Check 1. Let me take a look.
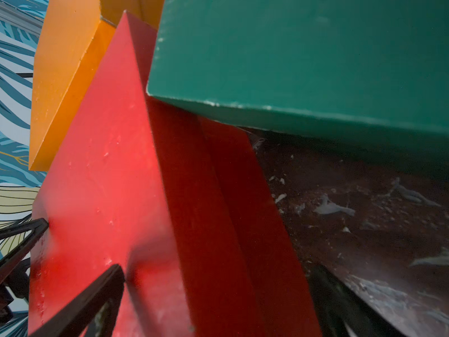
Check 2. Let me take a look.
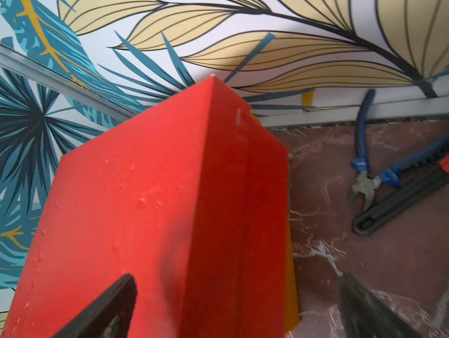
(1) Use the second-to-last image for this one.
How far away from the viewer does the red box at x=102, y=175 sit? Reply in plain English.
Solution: About 12.3cm from the camera.
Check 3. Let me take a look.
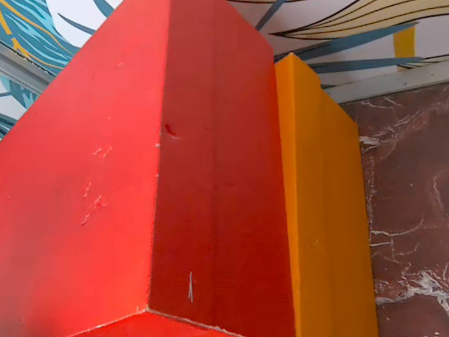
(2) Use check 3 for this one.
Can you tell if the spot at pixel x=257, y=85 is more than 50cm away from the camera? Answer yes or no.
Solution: No
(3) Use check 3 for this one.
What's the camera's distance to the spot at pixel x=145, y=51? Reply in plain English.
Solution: 28.1cm.
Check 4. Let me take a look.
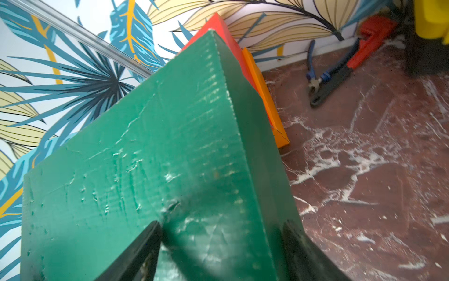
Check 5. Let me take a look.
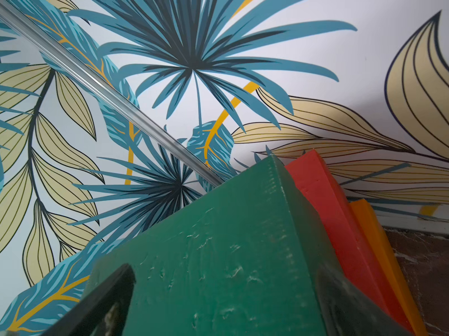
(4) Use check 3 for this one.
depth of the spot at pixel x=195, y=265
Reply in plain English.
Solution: Around 21.6cm.
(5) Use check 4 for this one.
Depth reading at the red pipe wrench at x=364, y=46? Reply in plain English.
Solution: About 35.4cm from the camera.
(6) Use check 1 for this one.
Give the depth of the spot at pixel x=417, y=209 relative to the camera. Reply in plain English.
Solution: About 12.1cm from the camera.
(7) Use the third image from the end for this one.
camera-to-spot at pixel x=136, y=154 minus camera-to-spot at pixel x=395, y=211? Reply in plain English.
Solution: About -14.1cm.
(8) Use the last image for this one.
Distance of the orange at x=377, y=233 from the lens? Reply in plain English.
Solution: About 29.7cm.
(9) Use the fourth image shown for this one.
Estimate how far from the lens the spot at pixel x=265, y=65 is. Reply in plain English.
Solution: Around 53.9cm.
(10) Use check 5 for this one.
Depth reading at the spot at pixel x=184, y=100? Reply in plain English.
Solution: Somewhere near 43.1cm.
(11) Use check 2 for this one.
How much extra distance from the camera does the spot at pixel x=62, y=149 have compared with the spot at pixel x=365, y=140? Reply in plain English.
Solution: 27.7cm more distance.
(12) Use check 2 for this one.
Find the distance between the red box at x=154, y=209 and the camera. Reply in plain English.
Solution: The depth is 13.7cm.
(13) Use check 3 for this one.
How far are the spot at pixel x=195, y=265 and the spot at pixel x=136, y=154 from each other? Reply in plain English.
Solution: I'd say 6.8cm.
